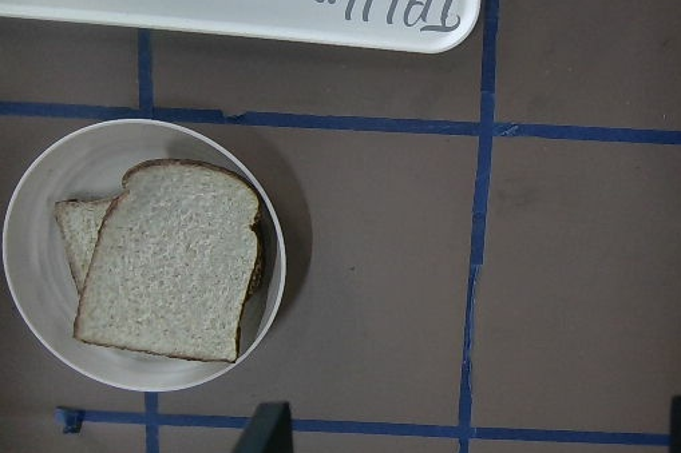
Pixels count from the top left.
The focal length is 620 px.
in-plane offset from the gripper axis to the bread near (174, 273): 18.3 cm to the left, 2.6 cm down
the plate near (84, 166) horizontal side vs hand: left
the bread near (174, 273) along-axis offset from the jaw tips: 25.2 cm
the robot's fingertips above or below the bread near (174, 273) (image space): below
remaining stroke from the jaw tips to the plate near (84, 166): 28.4 cm
